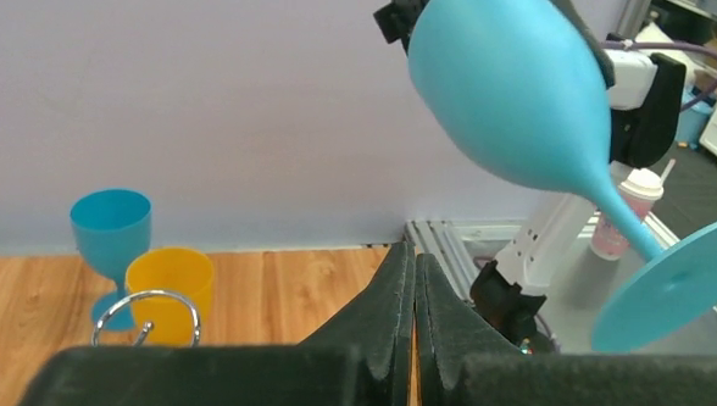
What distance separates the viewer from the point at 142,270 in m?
0.567

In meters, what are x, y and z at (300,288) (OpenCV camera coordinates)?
(-0.083, 0.126, 0.799)

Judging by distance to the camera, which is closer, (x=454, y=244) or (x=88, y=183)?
(x=88, y=183)

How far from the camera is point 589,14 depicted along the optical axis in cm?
77.8

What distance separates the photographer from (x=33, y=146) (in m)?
0.770

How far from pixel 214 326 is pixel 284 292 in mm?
111

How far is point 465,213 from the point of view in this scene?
995 mm

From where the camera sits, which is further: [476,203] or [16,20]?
[476,203]

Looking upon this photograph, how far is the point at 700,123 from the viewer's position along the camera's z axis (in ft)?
11.561

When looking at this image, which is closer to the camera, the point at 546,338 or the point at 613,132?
the point at 613,132

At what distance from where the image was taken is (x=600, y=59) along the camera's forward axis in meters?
0.250

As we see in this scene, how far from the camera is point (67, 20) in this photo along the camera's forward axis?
682 millimetres

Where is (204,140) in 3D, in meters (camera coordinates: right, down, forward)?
(-0.226, -0.093, 0.809)

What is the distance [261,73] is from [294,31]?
0.078 metres

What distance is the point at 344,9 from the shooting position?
72.9 centimetres

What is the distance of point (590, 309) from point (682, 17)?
449.0 cm

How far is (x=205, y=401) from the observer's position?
34mm

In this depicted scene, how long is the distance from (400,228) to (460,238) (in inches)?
4.43

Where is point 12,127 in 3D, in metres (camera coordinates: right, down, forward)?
(-0.460, -0.102, 0.750)

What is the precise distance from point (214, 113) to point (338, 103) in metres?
0.182

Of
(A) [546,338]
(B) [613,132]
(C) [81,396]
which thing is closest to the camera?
(C) [81,396]

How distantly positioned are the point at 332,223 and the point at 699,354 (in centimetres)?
63.8

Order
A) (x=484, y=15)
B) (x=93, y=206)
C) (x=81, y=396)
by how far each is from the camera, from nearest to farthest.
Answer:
1. (x=81, y=396)
2. (x=484, y=15)
3. (x=93, y=206)
